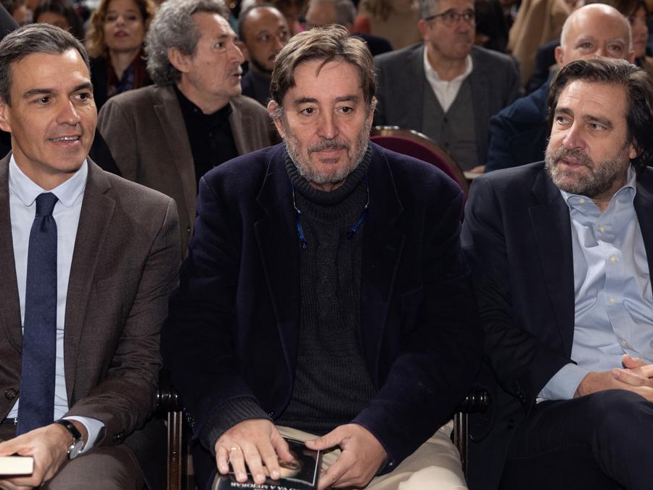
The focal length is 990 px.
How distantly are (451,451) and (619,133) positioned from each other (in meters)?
1.09

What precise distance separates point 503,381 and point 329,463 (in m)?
0.57

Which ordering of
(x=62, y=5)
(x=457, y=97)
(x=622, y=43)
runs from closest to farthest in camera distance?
1. (x=622, y=43)
2. (x=457, y=97)
3. (x=62, y=5)

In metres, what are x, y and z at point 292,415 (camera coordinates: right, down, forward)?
(-0.09, 0.45, 2.62)

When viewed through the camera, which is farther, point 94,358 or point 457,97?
point 457,97

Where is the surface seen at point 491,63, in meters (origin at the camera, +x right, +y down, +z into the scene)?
(0.93, -1.02, 5.56)

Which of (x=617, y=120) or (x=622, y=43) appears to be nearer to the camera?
(x=617, y=120)

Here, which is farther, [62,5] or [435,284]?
[62,5]

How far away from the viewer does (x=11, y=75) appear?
2.62 m

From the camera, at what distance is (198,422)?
97.3 inches

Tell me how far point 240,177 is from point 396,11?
5.04m

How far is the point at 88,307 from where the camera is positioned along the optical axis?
8.33 ft

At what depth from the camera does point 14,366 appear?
2.52 meters

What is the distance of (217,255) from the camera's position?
263 centimetres

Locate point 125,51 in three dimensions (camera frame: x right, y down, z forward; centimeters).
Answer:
(-123, -118, 603)

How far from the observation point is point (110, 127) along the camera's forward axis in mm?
3967

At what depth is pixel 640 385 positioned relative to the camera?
262 cm

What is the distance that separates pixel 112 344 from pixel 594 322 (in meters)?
1.37

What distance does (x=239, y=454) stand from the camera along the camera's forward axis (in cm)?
231

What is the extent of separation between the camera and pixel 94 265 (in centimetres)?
255

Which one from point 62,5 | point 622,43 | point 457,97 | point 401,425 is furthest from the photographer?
point 62,5

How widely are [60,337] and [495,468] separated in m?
1.26

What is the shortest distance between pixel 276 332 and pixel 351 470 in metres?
0.44
